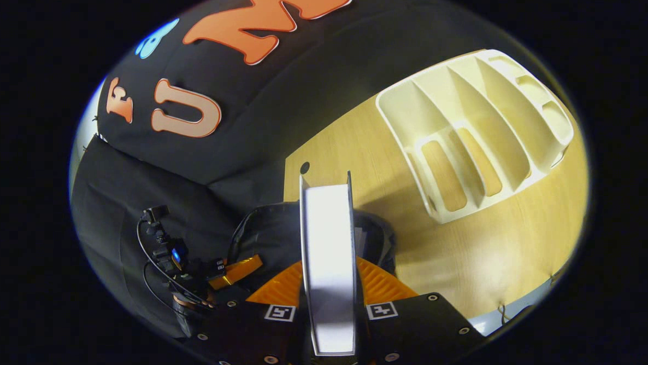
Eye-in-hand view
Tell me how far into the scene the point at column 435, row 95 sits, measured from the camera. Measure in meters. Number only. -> 0.247
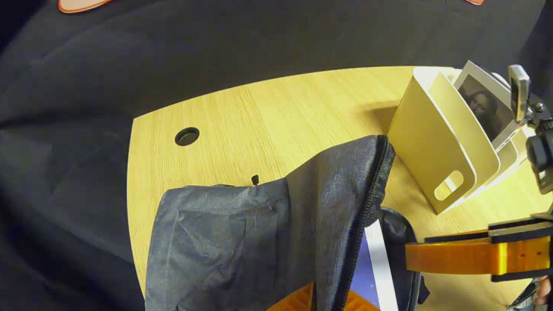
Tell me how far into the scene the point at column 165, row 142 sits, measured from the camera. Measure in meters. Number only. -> 0.512
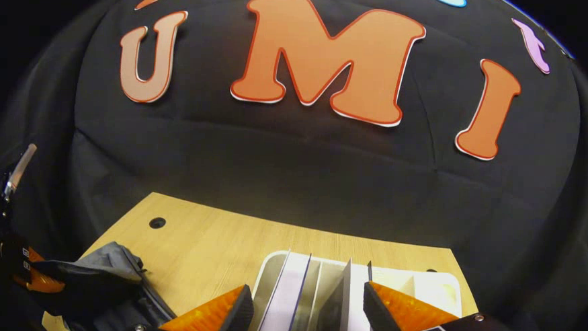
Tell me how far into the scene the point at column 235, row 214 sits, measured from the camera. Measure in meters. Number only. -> 0.638
